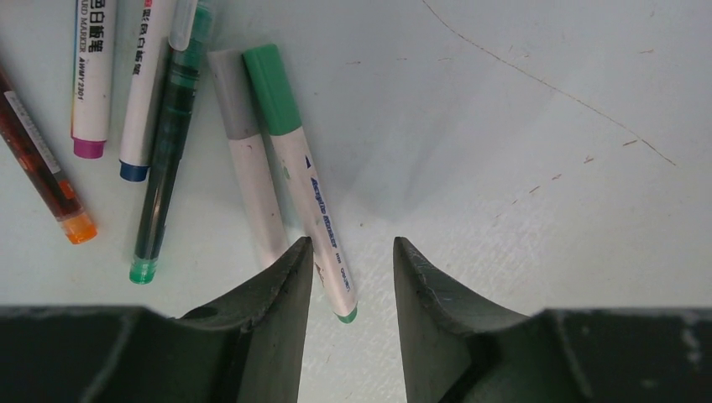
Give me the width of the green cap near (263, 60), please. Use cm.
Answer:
1.2 centimetres
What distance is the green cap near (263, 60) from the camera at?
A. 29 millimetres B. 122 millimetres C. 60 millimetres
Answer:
B. 122 millimetres
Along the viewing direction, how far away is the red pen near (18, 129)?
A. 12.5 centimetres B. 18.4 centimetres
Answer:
A. 12.5 centimetres
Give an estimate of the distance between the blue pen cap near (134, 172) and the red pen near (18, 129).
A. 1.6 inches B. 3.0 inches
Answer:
A. 1.6 inches
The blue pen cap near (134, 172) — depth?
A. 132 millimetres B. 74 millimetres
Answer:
A. 132 millimetres
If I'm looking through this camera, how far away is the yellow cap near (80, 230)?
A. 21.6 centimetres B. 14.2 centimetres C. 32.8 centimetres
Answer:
B. 14.2 centimetres
